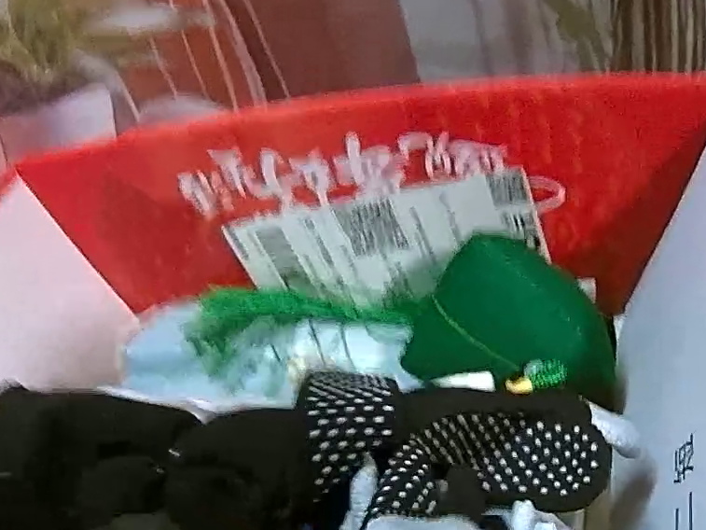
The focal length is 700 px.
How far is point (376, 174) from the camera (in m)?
0.245
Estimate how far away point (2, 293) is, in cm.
27.2
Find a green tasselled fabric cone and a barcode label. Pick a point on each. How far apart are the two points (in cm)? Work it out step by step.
Green tasselled fabric cone: at (500, 308), depth ~ 21.3 cm
Barcode label: at (370, 223), depth ~ 26.3 cm
Offset in the image plane ~ 5.6 cm
Depth offset = 26.3 - 21.3 = 5.0 cm
Straight-line distance = sqrt(offset in the image plane**2 + depth offset**2) = sqrt(5.6**2 + 5.0**2) = 7.5 cm
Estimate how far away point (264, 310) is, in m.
0.288
